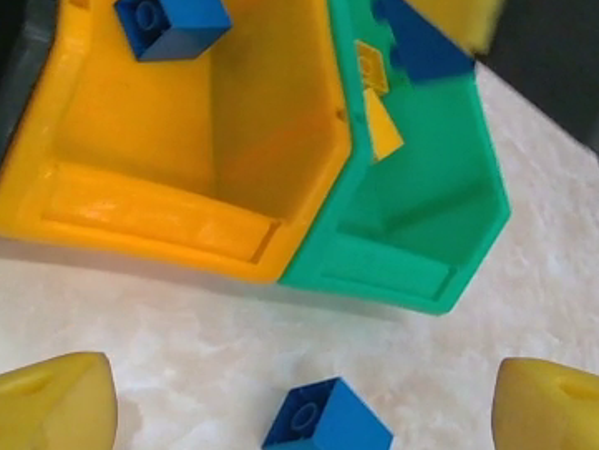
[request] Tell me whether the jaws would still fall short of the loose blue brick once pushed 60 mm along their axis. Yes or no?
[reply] yes
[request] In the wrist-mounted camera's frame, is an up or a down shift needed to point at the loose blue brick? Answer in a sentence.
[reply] As shown by the wrist cam, the gripper reaches the loose blue brick in aim by moving down.
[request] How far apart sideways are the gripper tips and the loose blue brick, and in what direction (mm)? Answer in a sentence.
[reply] The side-to-side move that centers the gripper on the loose blue brick is 9 mm to the right.
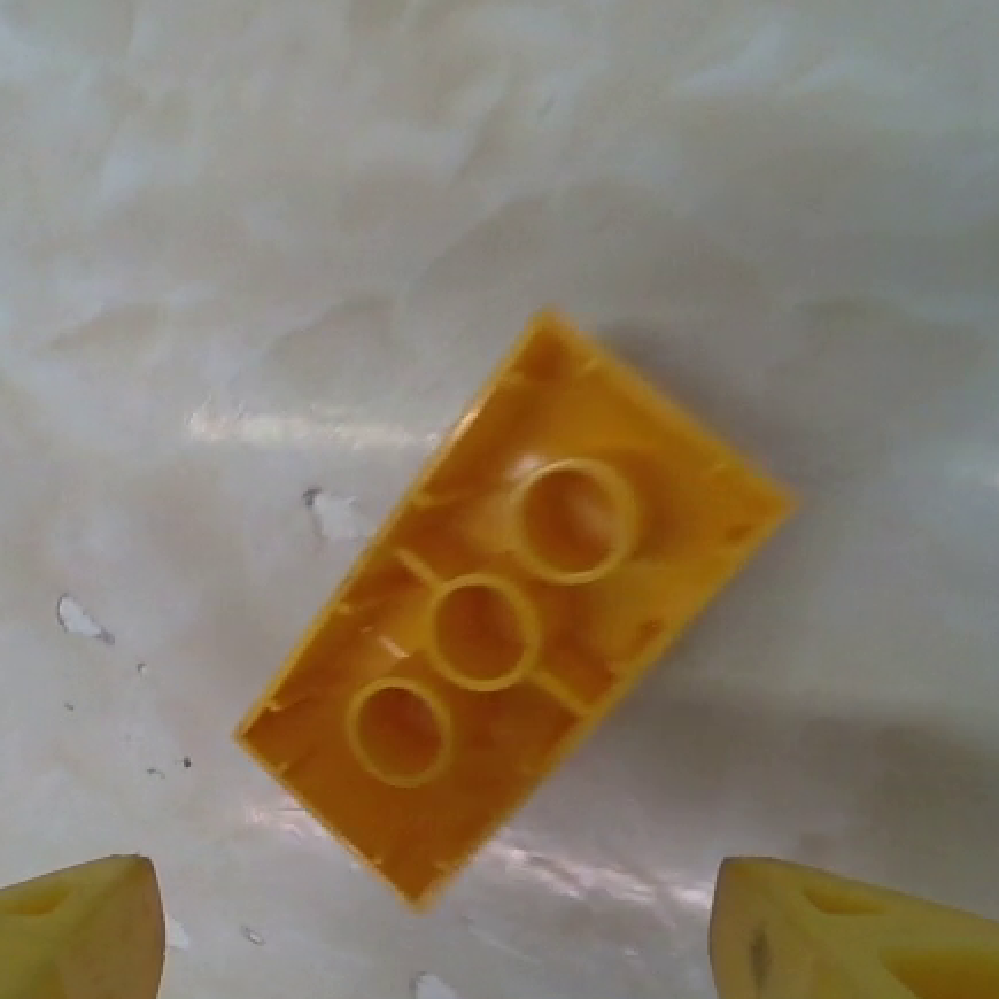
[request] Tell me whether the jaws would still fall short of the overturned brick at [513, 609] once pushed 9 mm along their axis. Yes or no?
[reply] yes
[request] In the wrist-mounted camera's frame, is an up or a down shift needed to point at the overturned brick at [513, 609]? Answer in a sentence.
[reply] As shown by the wrist cam, the gripper reaches the overturned brick at [513, 609] in aim by moving up.
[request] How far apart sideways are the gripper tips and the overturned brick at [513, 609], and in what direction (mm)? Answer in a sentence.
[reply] The side-to-side move that centers the gripper on the overturned brick at [513, 609] is 9 mm to the right.
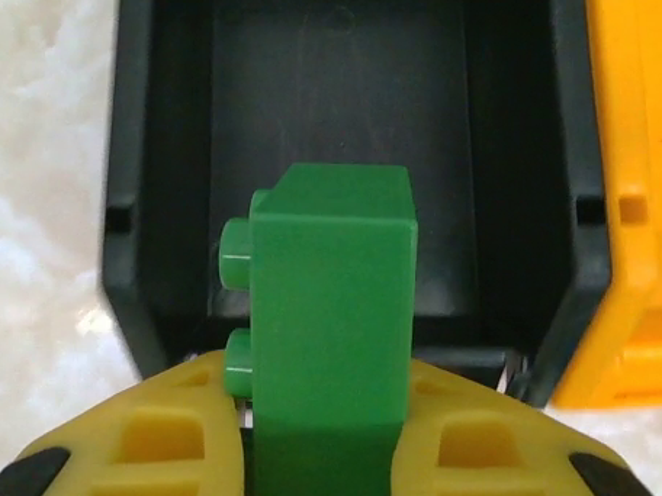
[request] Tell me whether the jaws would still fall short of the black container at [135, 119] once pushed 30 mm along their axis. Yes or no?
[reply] yes
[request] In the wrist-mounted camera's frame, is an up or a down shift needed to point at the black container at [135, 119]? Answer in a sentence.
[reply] As shown by the wrist cam, the gripper reaches the black container at [135, 119] in aim by moving up.
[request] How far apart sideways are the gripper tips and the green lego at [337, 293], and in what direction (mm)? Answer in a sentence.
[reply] The side-to-side move that centers the gripper on the green lego at [337, 293] is 2 mm to the right.
